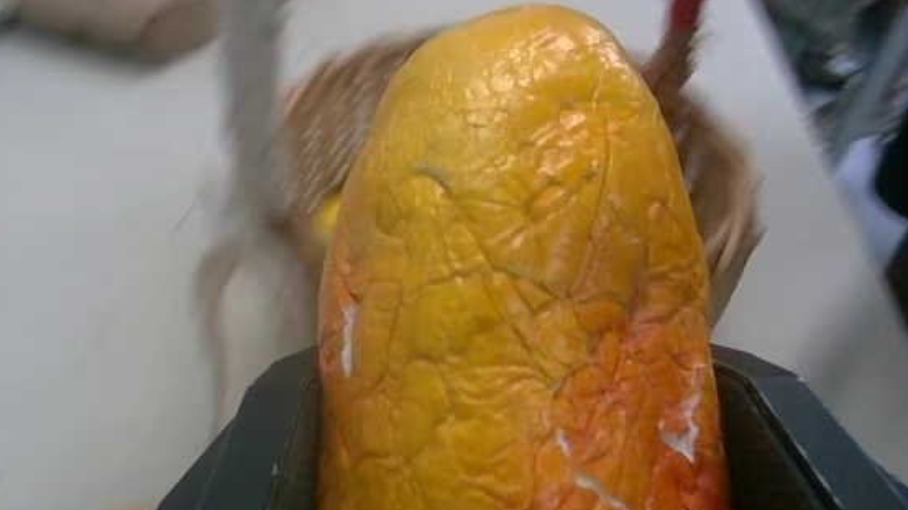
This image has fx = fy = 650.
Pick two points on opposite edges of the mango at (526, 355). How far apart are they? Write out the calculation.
Actual size ≈ 4.5 cm
Endpoints: (321, 355), (710, 355)
Size in pixels = 710 − 321 = 389 px
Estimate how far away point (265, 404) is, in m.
0.072
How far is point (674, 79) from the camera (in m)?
0.274
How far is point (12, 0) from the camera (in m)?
0.561
